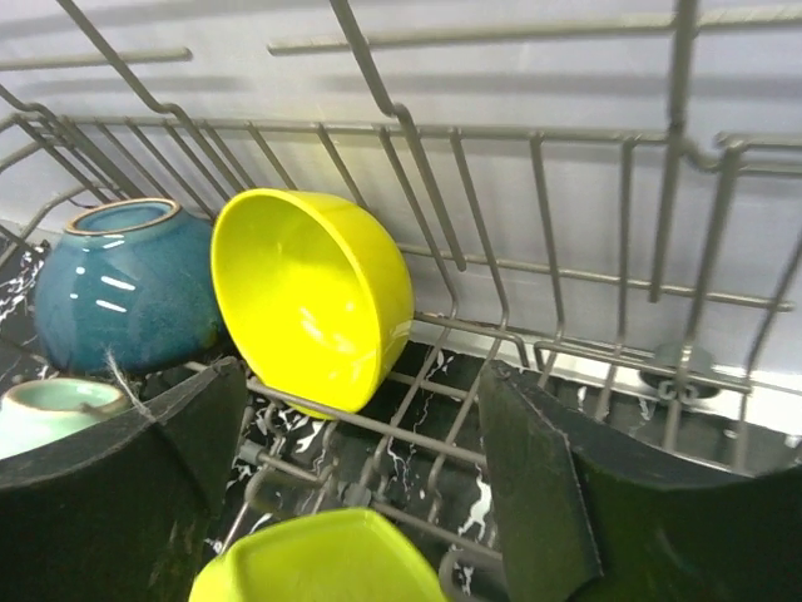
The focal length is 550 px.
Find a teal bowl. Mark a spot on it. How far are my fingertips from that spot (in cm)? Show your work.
Where the fingertips would meet: at (358, 371), depth ≈ 14.9 cm
Teal bowl: at (125, 300), depth ≈ 27.1 cm
Forward = object depth - fingertip depth = 27.1 - 14.9 = 12.2 cm
Right of the fingertips ≈ -12.3 cm
Down from the fingertips ≈ -2.1 cm
Total distance = √(forward² + right² + down²) = √(12.2² + (-12.3)² + (-2.1)²) = 17.5 cm
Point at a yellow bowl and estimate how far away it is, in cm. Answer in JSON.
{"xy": [310, 272], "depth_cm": 29.5}
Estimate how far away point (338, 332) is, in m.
0.295
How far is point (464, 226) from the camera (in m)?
0.242
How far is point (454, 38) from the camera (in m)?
0.163
